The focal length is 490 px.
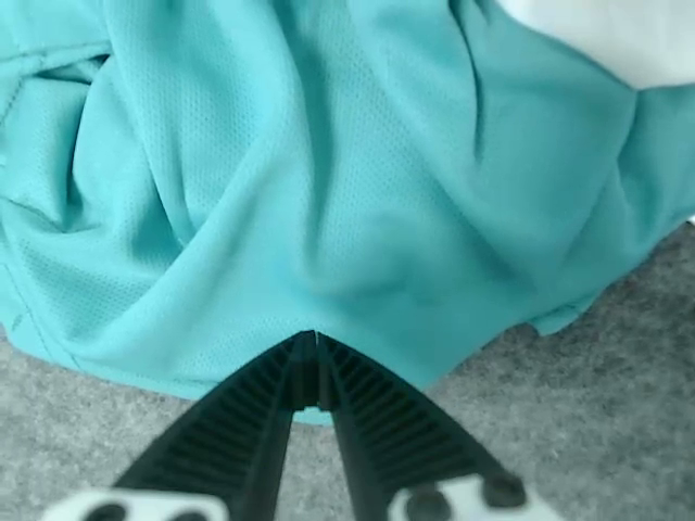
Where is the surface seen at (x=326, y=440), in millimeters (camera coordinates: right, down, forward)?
(-6, 54, 150)

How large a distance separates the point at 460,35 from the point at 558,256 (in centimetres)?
5.3

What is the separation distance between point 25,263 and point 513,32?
13.5cm

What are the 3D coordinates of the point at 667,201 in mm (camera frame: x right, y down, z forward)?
(73, -14, 112)

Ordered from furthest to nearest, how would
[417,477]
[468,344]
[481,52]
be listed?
[468,344], [481,52], [417,477]

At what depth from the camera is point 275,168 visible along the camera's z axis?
109 mm

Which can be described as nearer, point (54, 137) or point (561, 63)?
point (561, 63)

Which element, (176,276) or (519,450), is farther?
(519,450)

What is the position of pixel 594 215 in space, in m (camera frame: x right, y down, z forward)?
(0.057, -0.011, 0.112)

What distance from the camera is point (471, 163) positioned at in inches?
4.31

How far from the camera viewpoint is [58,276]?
134mm

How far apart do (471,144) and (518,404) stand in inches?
3.14

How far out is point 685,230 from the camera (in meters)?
0.130

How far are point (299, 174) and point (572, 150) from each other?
60 mm

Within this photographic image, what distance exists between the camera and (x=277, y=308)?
0.129 m

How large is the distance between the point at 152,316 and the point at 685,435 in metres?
0.155

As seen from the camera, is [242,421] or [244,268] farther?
[244,268]

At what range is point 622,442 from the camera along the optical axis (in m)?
0.145

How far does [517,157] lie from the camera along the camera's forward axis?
11.0 centimetres

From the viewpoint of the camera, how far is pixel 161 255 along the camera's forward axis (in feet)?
0.431

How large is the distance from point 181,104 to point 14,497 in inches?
5.59

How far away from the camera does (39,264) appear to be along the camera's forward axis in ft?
0.438

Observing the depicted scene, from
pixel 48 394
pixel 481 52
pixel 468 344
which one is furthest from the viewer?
pixel 48 394
